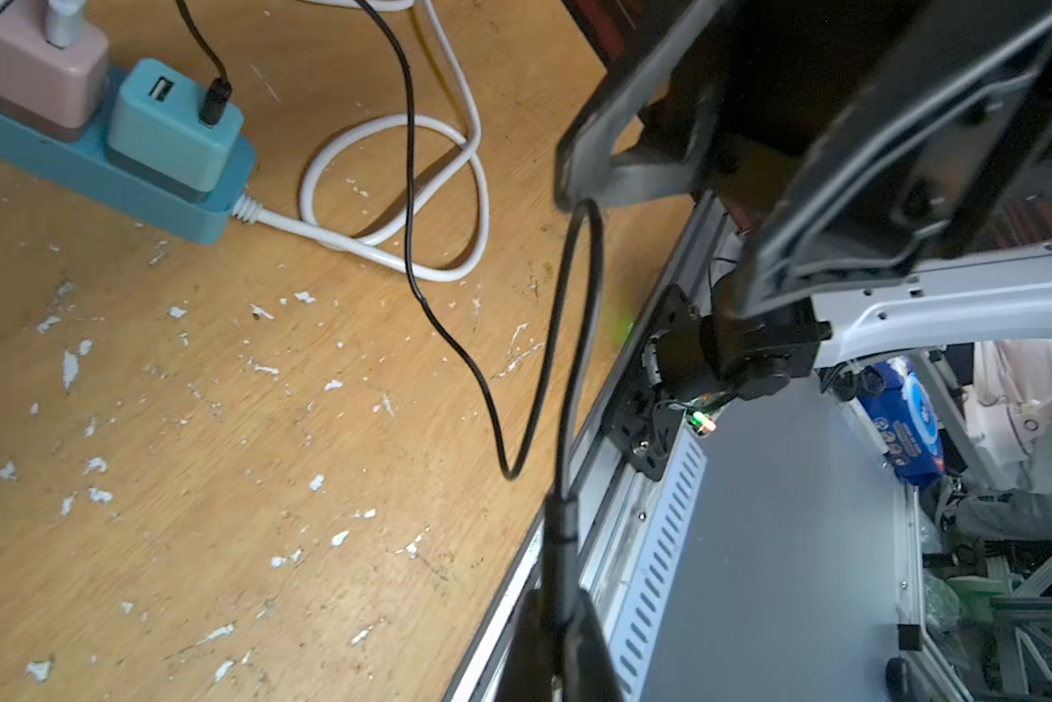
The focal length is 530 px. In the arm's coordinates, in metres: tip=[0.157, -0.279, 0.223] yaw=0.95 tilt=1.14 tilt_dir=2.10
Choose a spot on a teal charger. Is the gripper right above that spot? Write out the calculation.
Teal charger: pixel (165, 147)
Spot straight below the gripper: (229, 624)
Gap right in the picture ~ -0.082 m
Gap up in the picture ~ 0.160 m
Picture right, in the arm's axes = (cos(yaw), sin(yaw)) = (cos(0.95), sin(0.95)) = (0.582, 0.813)
Picture up, in the arm's axes = (-sin(yaw), cos(yaw)) = (-0.813, 0.582)
Move = gap right * picture right + gap up * picture up = -0.082 * (0.582, 0.813) + 0.160 * (-0.813, 0.582) = (-0.178, 0.026) m
Goal = tip + move = (0.157, -0.279) + (-0.178, 0.026) = (-0.021, -0.253) m
Distance to move = sqrt((-0.178)**2 + 0.026**2) = 0.180 m
Lined up (within 0.02 m)? 0.180 >= 0.02, so no
